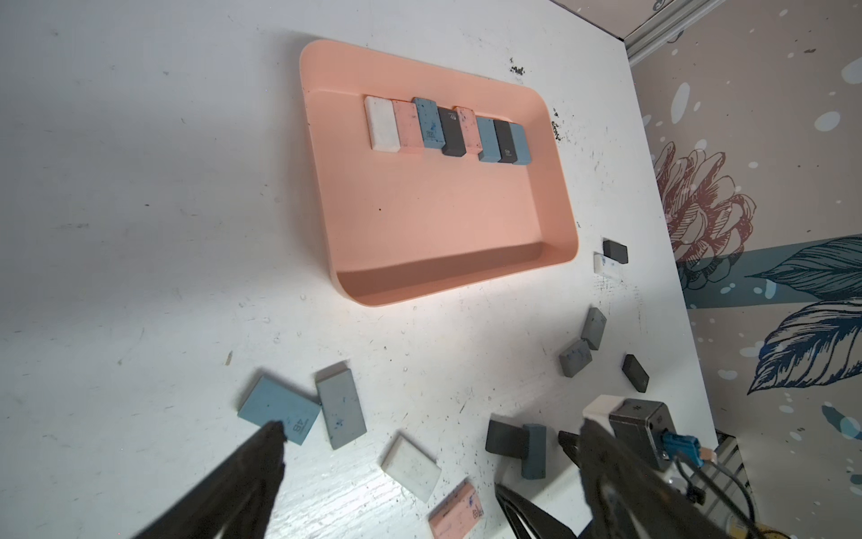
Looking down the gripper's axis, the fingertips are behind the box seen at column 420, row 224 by twenty centimetres.
